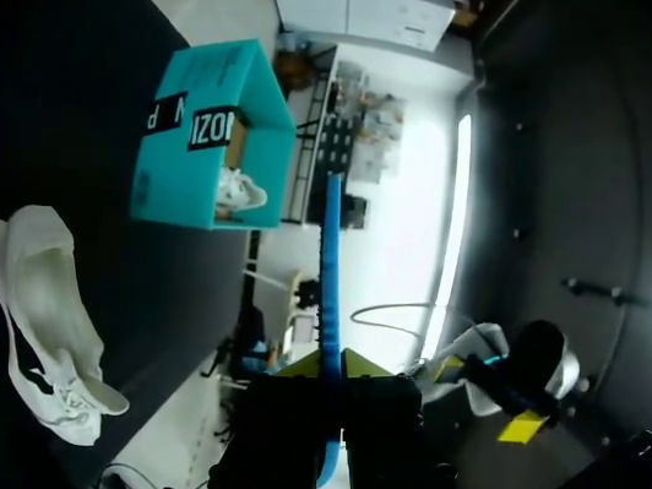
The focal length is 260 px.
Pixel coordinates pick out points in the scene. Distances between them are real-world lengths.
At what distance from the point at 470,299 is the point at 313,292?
6.448 feet

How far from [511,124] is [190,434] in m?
5.279

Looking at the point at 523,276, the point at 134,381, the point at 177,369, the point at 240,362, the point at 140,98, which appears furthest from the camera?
the point at 523,276

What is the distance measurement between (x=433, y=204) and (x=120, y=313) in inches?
134.76

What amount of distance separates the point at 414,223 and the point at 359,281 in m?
1.023

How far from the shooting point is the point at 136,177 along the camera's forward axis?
0.296 meters

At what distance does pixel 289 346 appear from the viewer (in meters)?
2.925

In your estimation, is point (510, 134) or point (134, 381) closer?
point (134, 381)

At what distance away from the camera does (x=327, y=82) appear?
2597mm

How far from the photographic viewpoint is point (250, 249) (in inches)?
124.32

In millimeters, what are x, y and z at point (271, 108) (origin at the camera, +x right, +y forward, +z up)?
(-127, 527, 312)

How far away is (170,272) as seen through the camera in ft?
1.464

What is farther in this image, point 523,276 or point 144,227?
point 523,276

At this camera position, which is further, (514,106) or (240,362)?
(514,106)

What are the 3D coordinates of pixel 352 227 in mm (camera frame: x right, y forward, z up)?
(282, 2767, 184)

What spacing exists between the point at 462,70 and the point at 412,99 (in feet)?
2.871

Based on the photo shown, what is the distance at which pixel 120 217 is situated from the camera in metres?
0.287

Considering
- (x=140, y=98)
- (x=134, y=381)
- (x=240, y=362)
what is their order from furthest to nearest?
(x=240, y=362), (x=134, y=381), (x=140, y=98)

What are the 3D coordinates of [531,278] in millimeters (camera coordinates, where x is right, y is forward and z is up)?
(2309, 2229, -372)

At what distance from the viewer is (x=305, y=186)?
9.156 feet

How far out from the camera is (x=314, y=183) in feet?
9.051

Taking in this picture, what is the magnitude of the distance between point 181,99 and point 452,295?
3112 mm

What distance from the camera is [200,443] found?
188.3cm
